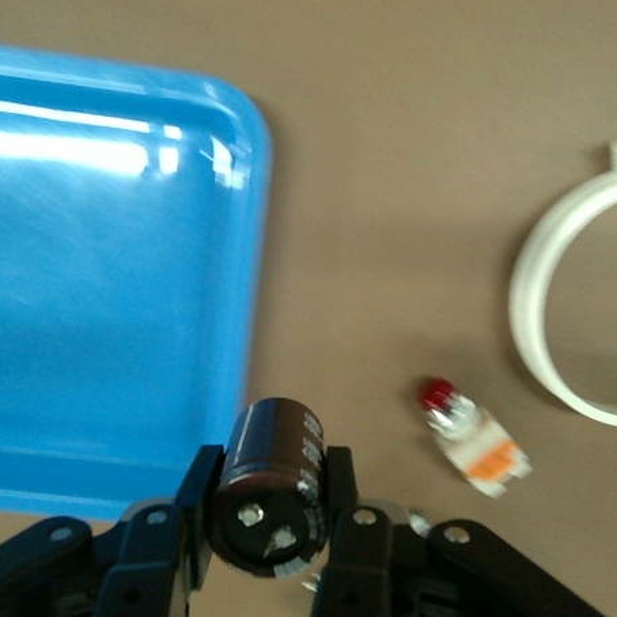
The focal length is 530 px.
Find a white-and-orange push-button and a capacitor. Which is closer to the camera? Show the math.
White-and-orange push-button: at (476, 443), depth: about 32.2 cm
Capacitor: at (268, 487), depth: about 12.3 cm
Compare the depths: 12.3 < 32.2
Closer to the camera: capacitor
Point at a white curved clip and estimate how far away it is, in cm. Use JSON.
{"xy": [529, 299], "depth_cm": 31.6}
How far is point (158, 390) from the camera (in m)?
0.334
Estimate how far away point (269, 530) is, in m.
0.125
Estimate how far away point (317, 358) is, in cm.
33.5
